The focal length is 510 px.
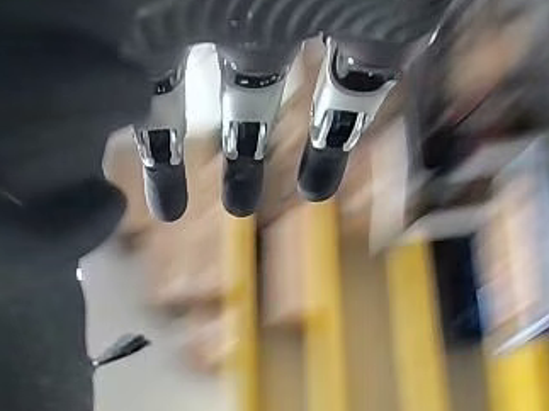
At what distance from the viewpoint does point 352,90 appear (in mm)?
151

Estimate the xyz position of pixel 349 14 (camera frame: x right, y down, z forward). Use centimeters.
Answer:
(1.0, -2.6, 7.9)

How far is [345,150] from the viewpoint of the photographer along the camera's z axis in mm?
180

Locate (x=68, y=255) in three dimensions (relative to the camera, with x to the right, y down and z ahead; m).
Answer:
(-0.029, 0.007, 0.070)

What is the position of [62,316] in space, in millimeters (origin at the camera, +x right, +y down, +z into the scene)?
(-34, 17, 76)

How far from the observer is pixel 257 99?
0.156 meters

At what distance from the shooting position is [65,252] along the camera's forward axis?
68mm

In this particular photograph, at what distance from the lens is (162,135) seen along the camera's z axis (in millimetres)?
145

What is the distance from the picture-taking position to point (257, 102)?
15.7cm

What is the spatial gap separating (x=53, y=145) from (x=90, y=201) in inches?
0.44

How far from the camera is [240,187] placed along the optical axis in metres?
0.188

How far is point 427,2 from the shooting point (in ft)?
0.269

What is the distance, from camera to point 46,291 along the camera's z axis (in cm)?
7.0

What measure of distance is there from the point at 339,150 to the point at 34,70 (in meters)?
0.137
